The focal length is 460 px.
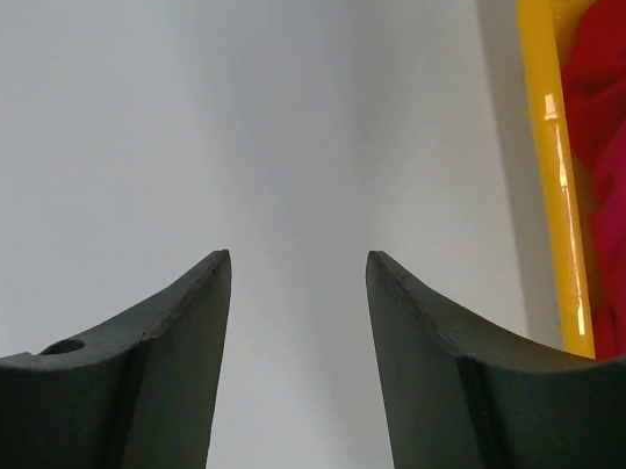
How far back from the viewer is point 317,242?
0.311m

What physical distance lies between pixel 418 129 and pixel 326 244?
95 millimetres

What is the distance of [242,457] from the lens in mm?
373

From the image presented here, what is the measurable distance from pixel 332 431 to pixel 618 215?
24.1 cm

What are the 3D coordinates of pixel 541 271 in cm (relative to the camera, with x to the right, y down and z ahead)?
(13.7, 2.2, 27.6)

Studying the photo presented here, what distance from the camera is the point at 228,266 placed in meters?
0.144

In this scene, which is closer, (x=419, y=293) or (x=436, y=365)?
(x=436, y=365)

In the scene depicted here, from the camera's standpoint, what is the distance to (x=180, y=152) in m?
0.323

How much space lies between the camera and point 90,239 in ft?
1.190

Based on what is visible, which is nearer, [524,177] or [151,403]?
[151,403]

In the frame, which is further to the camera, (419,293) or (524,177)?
(524,177)

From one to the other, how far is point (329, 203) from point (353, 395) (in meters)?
0.142

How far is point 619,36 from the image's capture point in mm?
202

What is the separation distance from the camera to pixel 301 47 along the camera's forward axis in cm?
28.3

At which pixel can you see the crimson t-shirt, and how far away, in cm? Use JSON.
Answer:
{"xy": [617, 128], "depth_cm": 20.6}

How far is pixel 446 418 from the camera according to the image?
7.4 centimetres

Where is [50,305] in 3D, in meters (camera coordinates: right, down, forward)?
(-0.233, 0.063, 0.391)

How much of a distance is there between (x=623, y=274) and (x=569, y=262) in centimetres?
2.5
